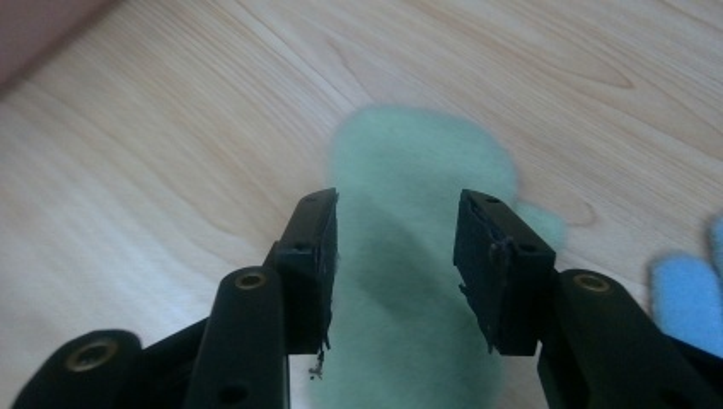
The distance from the camera to the surface at column 449, row 389 is eleven centimetres.
Between the green mitten located at column 416, row 273 and the surface at column 449, row 389, the distance is four centimetres.
The distance between the lens and the surface at column 364, row 43 is seventeen centimetres.
The green mitten located at column 416, row 273 lies at roughly thirteen centimetres from the camera.
The surface at column 159, row 218 lies at roughly fifteen centimetres from the camera.
Of the pair the surface at column 659, row 186 and the surface at column 86, row 123, the one farther out is the surface at column 86, row 123.
In terms of distance to the camera, between the surface at column 686, row 293 and the surface at column 86, row 58 the larger belongs to the surface at column 86, row 58.
